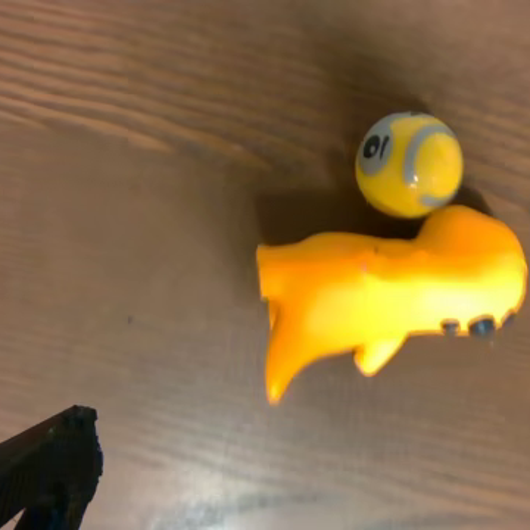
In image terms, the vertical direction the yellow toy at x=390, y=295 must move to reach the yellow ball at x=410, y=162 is up.
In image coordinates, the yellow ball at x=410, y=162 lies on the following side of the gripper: right.
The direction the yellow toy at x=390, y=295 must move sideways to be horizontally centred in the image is left.
